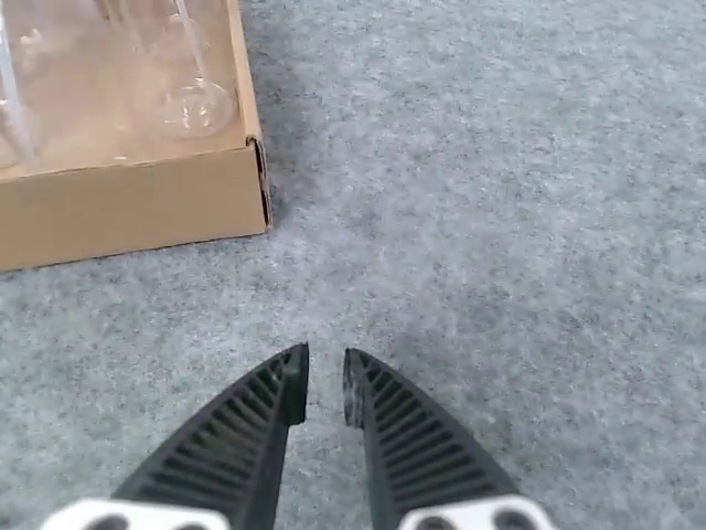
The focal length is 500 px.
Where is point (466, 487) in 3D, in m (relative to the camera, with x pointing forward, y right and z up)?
(0.083, 0.017, -0.037)

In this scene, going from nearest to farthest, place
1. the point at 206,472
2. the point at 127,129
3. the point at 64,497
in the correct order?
the point at 206,472
the point at 64,497
the point at 127,129

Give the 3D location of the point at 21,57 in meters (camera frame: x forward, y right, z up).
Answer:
(0.248, -0.171, 0.104)

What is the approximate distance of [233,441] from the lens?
94mm

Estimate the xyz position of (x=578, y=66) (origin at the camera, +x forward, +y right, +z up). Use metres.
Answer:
(0.269, 0.116, 0.107)

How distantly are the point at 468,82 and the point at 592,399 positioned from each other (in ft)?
0.56

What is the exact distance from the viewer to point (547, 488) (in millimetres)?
165

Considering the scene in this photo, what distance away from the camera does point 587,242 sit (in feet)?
0.68

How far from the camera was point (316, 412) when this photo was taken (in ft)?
0.57

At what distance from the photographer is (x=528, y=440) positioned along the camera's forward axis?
0.17 m

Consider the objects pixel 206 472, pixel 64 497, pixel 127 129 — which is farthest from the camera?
pixel 127 129

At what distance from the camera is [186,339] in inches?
7.37

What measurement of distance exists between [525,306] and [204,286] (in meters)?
0.13

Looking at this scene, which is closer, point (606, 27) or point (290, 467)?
point (290, 467)

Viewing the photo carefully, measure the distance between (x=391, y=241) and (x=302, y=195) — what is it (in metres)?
0.05

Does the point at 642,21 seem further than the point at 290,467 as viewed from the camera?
Yes

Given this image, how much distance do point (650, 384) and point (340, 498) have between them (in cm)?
11.8

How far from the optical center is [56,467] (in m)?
0.17

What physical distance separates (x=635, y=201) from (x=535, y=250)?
0.177 ft

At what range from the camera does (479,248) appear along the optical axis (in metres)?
0.20

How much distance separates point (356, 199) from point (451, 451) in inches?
5.77

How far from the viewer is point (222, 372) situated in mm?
181

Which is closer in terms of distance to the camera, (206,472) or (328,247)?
(206,472)
